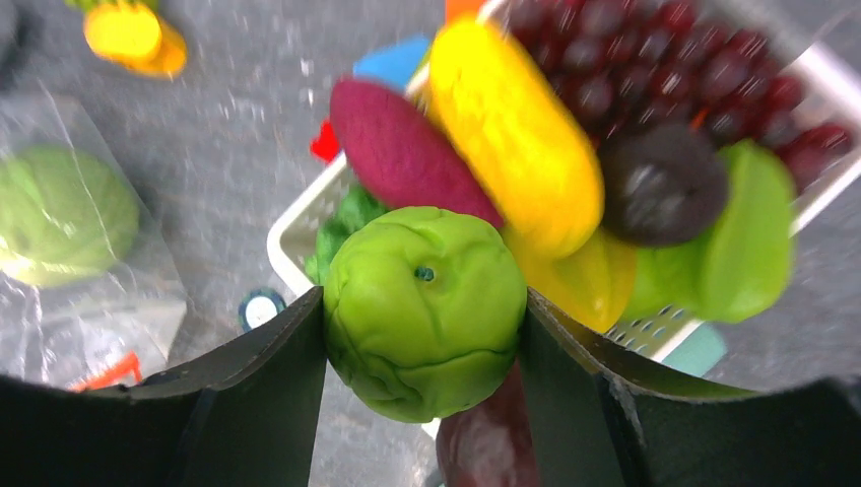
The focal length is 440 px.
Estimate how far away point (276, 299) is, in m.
0.348
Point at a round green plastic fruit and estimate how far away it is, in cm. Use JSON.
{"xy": [425, 283], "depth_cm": 11.7}
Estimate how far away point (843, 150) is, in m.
0.224
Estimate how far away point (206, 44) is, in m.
0.362
